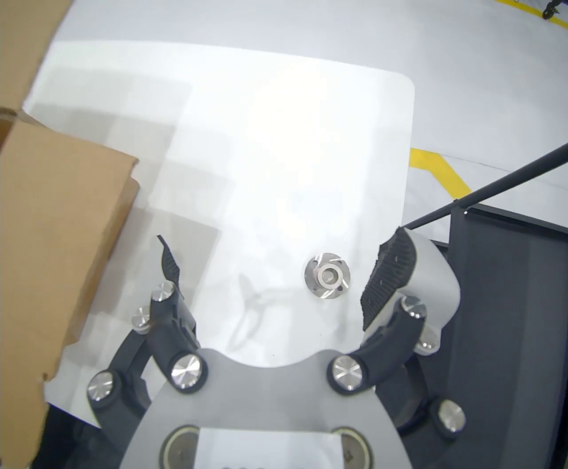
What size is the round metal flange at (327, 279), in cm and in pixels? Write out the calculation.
Physical size ≈ 5.9 cm
Endpoints: (319, 253), (334, 297)
Size in pixels = √((334 − 319)² + (297 − 253)²) = 46 px
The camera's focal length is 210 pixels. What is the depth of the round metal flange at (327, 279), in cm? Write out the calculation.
Depth = focal length × physical size / size in pixels = 210 × 5.9 / 46 = 26.9 cm
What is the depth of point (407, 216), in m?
0.917
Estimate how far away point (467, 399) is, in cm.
40.7
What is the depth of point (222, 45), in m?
1.171
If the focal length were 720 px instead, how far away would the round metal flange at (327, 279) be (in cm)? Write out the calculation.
Depth = focal length × physical size / size in pixels = 720 × 5.9 / 46 = 92.3 cm
